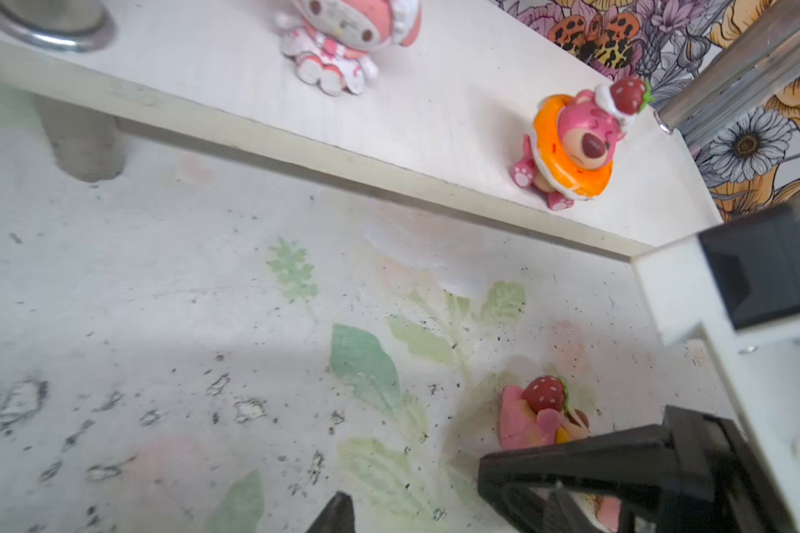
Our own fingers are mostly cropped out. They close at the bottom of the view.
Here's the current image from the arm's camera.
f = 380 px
To center on the red strawberry at (x=543, y=392), the arm must translate right.
For a straight-on approach to the toy at (x=581, y=126), shift the end effector 0.067 meters right and 0.074 meters up.
To be level with the red strawberry at (x=543, y=392), the gripper must still advance 0.101 meters.
The fingertips would come level with the toy at (x=581, y=126) after a forward move of 0.145 meters.
